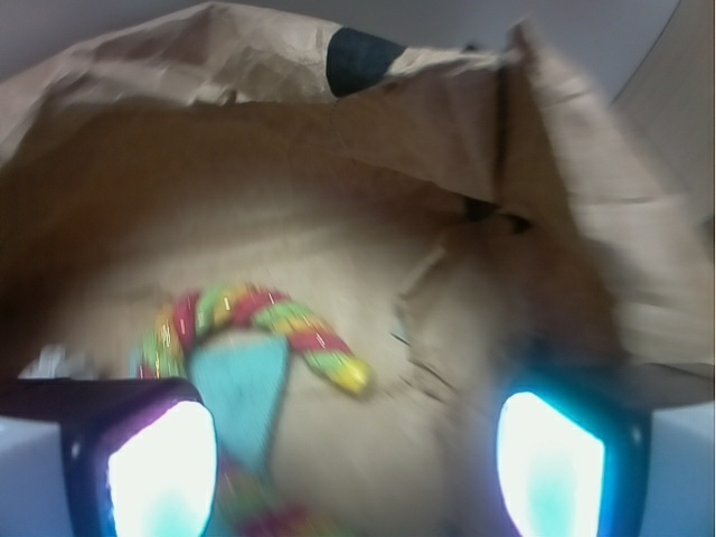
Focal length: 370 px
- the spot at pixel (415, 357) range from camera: 6 inches
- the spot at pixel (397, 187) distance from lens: 7 inches
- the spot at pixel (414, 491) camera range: 6 inches
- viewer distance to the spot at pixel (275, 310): 6 inches
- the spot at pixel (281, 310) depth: 6 inches
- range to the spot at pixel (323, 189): 7 inches
